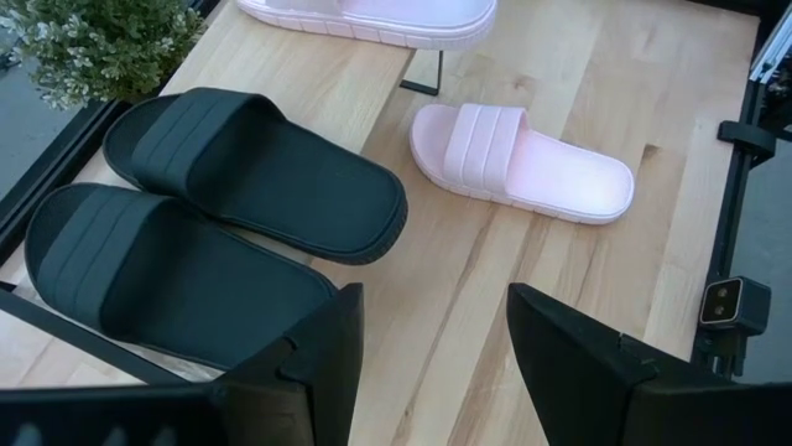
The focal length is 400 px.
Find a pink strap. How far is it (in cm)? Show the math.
Location: (488, 125)
Edge pixels: (470, 187), (497, 107)
Apparent size = sqrt((497 - 470)**2 + (187 - 107)**2) = 84 px
Physical size ~ 9.1 cm
Depth = focal length * physical size / apparent size = 400 * 9.1 / 84 = 43.3 cm
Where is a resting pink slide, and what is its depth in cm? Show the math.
Location: (488, 159)
Edge pixels: (411, 132), (632, 185)
Apparent size = sqrt((632 - 411)**2 + (185 - 132)**2) = 227 px
Physical size ~ 24.6 cm
Depth = focal length * physical size / apparent size = 400 * 24.6 / 227 = 43.3 cm
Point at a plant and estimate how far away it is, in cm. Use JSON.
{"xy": [108, 45], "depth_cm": 36.3}
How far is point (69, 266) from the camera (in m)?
0.234
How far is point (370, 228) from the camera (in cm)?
26.3
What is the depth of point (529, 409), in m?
0.377
